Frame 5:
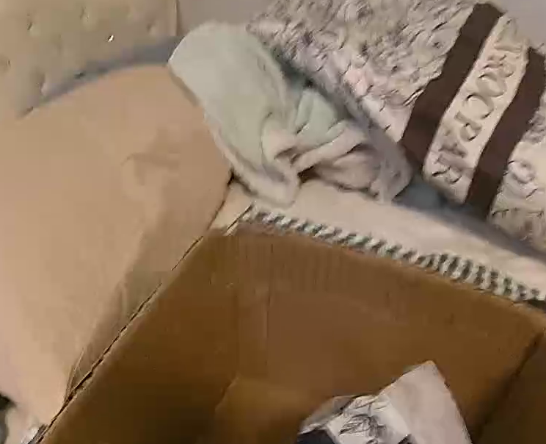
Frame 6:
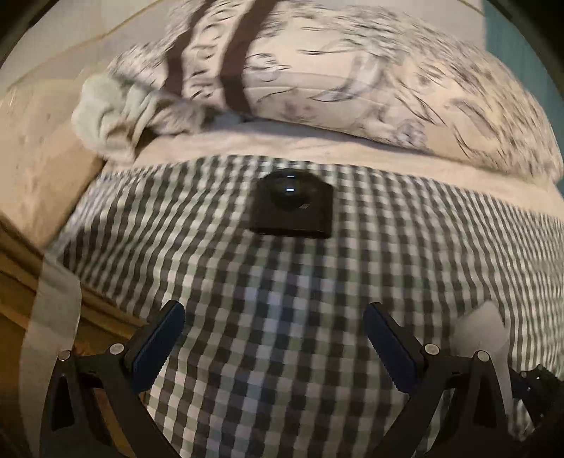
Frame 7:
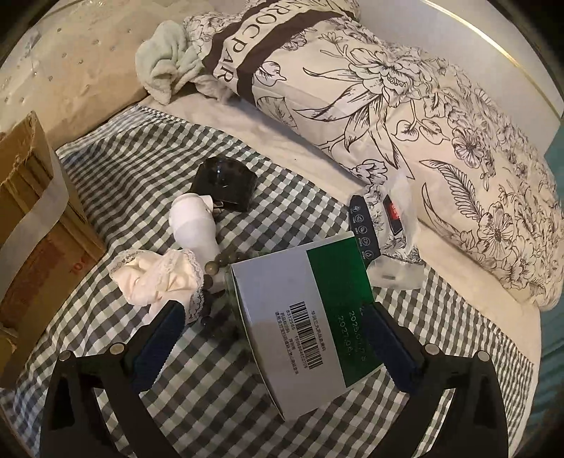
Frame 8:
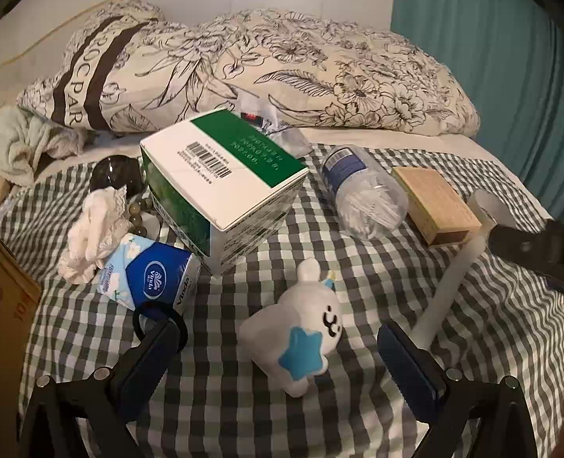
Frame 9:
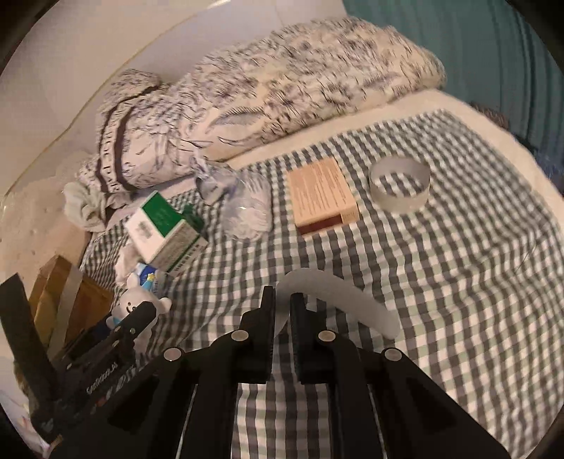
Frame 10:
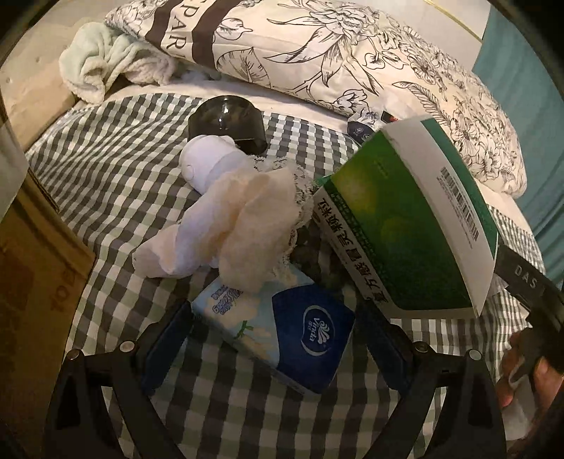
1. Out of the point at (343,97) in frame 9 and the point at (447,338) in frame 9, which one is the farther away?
point at (343,97) in frame 9
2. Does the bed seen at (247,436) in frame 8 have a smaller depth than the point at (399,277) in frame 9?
Yes
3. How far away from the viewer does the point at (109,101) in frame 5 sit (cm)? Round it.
59
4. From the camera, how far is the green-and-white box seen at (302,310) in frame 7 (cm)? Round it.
10
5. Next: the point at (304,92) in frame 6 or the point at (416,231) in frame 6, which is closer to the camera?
point at (416,231) in frame 6
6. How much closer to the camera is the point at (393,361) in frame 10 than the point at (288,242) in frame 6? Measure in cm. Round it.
12
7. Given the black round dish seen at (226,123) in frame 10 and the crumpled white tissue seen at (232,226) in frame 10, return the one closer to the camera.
crumpled white tissue
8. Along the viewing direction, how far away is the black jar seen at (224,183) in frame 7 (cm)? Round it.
23
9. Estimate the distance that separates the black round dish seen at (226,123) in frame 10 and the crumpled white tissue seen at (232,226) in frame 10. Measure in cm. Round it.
13
